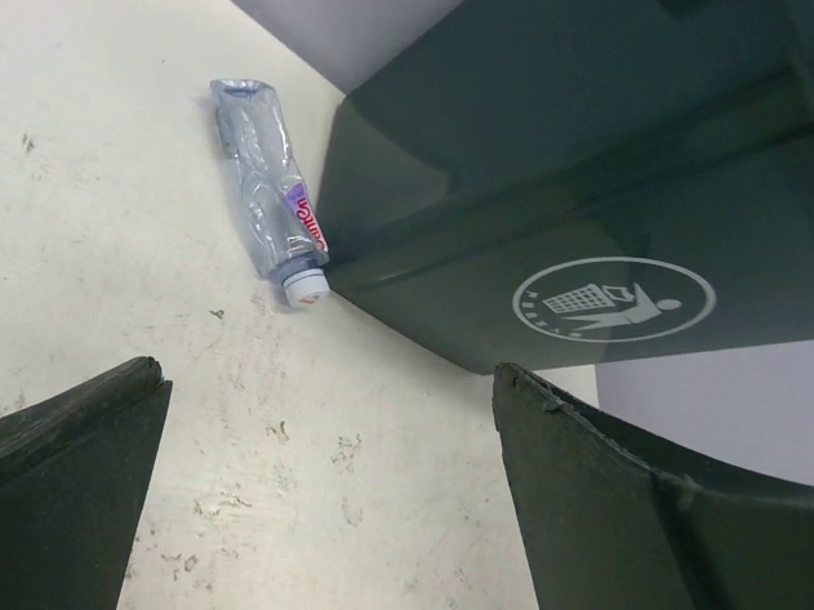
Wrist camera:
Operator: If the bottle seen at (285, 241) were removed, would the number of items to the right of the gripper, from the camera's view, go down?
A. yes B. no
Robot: B
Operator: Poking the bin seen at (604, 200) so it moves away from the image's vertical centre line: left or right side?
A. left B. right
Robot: A
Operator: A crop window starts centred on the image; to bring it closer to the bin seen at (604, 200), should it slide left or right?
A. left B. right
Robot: B
